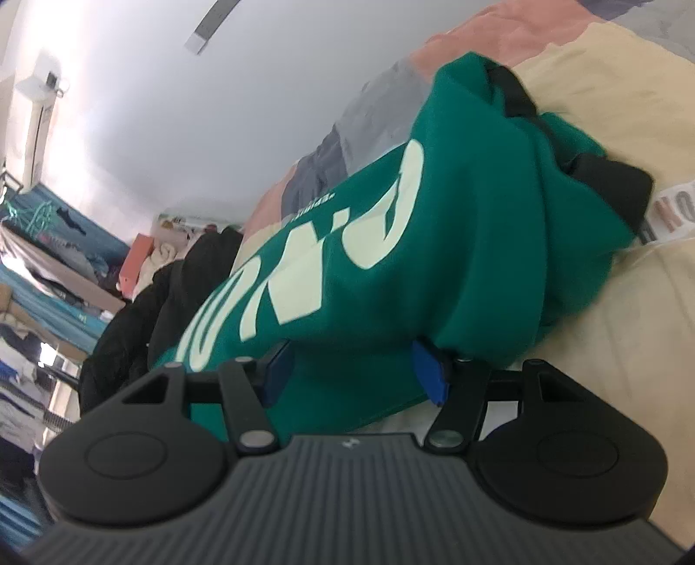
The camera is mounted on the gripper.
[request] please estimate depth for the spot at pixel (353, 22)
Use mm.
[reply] 1120 mm
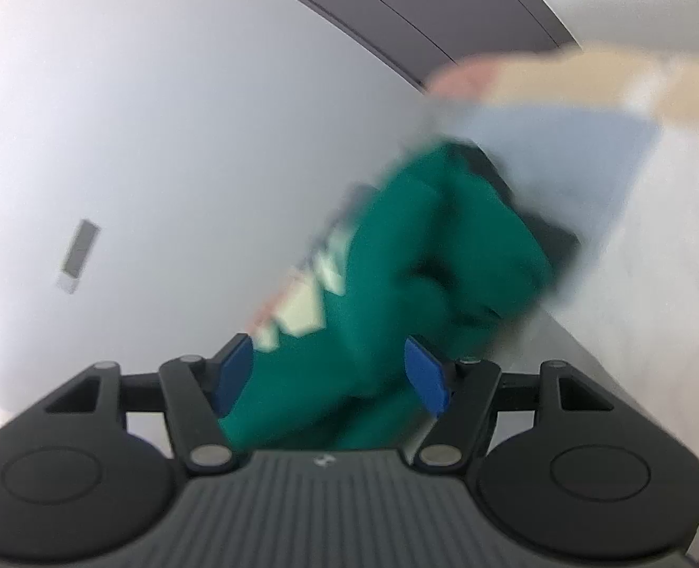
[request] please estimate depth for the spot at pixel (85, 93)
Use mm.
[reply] 1229 mm
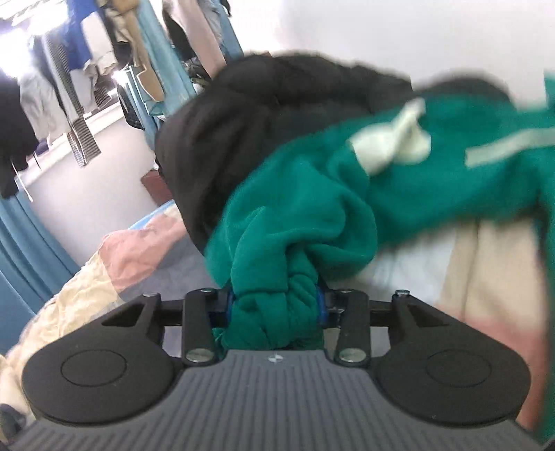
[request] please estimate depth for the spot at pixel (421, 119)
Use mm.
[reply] 299 mm
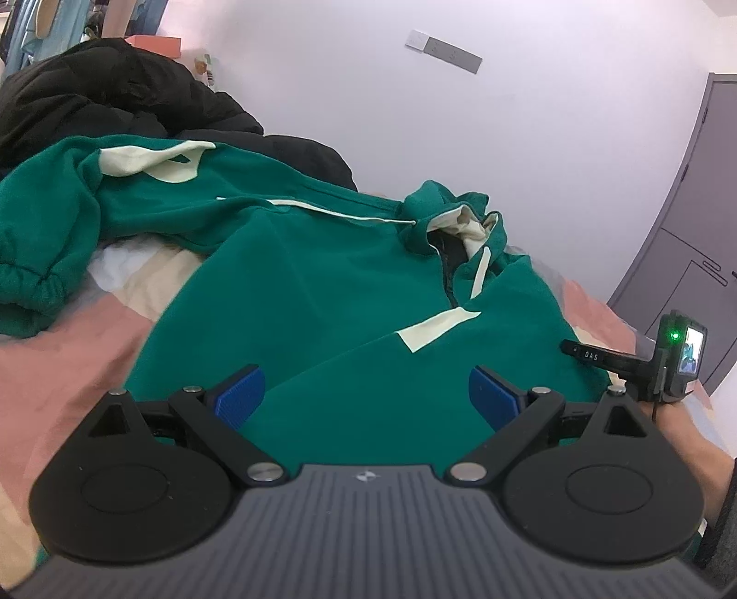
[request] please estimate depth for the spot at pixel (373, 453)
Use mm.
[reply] 206 mm
